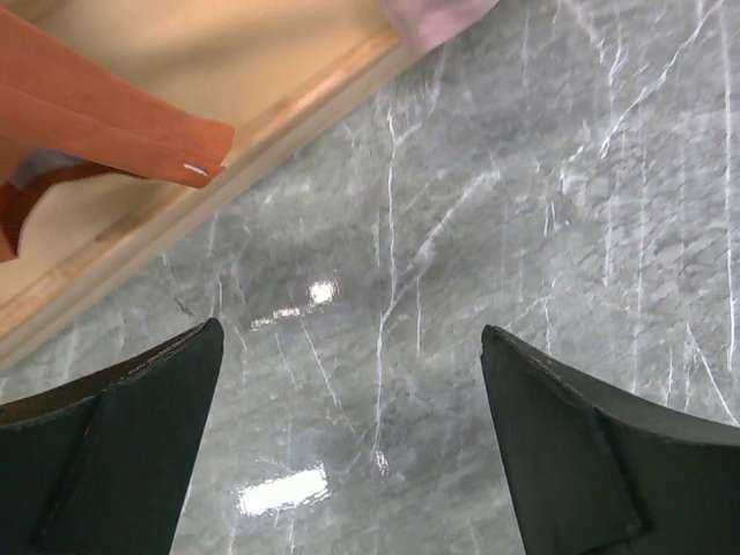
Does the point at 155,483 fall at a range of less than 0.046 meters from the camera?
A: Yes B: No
B
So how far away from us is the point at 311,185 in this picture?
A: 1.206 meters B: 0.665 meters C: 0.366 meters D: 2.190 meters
C
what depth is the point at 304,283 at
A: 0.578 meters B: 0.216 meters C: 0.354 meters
C
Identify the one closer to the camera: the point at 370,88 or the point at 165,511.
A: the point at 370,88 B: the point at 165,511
B
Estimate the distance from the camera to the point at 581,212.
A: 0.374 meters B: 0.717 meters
A
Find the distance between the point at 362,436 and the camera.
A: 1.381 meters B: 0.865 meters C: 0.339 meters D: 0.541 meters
C
